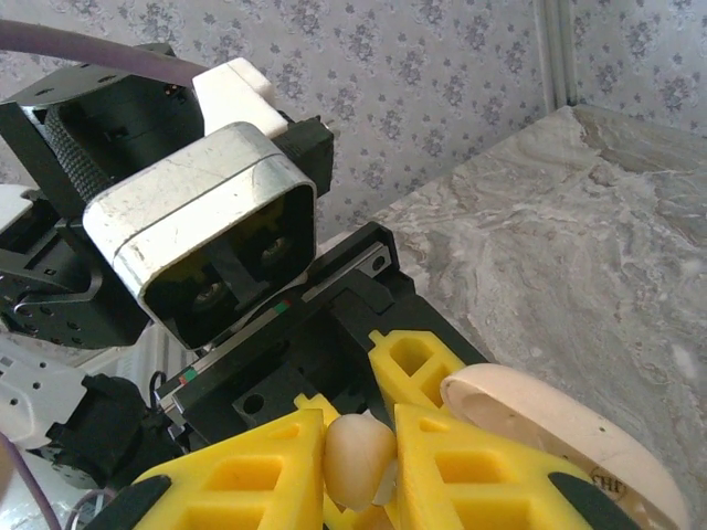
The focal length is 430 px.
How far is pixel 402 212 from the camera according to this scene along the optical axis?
2.173ft

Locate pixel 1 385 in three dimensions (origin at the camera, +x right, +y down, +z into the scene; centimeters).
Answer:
(-29.4, 10.1, 35.5)

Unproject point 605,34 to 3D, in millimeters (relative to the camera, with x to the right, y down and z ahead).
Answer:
(351, -322, 598)

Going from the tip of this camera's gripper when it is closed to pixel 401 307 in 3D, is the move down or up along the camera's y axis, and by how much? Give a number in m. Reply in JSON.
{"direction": "up", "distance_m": 0.022}

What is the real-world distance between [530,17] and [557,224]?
14.35 inches

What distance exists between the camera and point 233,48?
0.555 metres

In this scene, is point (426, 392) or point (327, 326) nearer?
point (426, 392)

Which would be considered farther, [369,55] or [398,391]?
[369,55]

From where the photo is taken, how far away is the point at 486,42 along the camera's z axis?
65.9 centimetres

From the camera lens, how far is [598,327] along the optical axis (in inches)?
15.91

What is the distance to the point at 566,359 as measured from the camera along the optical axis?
39.4cm

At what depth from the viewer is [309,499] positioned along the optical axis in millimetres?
67

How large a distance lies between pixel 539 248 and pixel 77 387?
50.5 cm

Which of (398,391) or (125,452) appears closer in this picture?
(398,391)

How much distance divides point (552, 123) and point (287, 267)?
68.9 cm

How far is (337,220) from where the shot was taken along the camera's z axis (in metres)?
0.730

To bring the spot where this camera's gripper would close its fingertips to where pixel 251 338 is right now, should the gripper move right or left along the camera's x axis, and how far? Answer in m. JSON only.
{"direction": "left", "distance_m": 0.034}

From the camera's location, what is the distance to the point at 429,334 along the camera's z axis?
5.05 inches

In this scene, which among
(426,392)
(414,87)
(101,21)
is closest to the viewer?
(426,392)

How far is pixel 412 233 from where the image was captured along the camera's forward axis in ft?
2.021

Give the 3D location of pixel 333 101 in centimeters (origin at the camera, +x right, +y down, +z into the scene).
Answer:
(-3.3, -23.9, 63.0)

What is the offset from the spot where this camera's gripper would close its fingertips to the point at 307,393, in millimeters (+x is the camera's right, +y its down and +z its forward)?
(-15, 2, 31)

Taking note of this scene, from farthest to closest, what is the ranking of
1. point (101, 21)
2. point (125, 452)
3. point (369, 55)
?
1. point (369, 55)
2. point (101, 21)
3. point (125, 452)

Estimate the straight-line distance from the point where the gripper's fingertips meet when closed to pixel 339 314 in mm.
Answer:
49

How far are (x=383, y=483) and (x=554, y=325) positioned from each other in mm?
389

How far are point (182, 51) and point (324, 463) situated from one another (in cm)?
59.0

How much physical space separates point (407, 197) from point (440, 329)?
22.60 inches
